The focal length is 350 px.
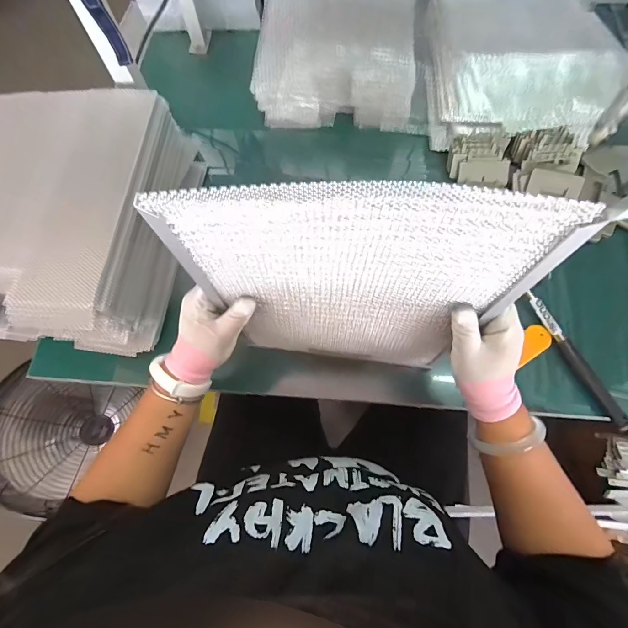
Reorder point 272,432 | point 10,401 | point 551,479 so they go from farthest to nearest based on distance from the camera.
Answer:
point 10,401
point 272,432
point 551,479

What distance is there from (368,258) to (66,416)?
100.7 centimetres

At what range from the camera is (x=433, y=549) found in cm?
26.4

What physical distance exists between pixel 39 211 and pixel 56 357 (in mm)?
229

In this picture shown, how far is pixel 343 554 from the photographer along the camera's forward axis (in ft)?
0.891

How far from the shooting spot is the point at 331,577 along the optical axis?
261 millimetres

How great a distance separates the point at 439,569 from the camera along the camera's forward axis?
25.4 cm

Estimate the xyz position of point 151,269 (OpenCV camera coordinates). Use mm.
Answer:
(-231, -63, 490)

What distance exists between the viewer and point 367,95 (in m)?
0.585

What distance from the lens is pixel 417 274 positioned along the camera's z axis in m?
0.285

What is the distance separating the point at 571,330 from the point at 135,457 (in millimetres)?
859

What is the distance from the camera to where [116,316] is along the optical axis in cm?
42.1

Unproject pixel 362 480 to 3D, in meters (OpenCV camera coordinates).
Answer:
(0.047, 0.161, 0.334)

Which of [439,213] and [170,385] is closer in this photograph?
[439,213]

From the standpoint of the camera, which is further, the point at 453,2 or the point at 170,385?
the point at 453,2

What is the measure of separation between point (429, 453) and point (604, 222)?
1.746ft

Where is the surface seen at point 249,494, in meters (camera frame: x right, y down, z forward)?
(-0.058, 0.160, 0.307)

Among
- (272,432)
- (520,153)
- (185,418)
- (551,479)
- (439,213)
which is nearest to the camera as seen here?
(439,213)

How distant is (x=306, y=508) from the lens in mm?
300

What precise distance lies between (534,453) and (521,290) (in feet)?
0.606

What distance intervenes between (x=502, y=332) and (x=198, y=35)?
85.9 centimetres

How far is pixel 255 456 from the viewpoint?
0.707 metres

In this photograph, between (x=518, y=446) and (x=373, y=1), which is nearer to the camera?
(x=518, y=446)
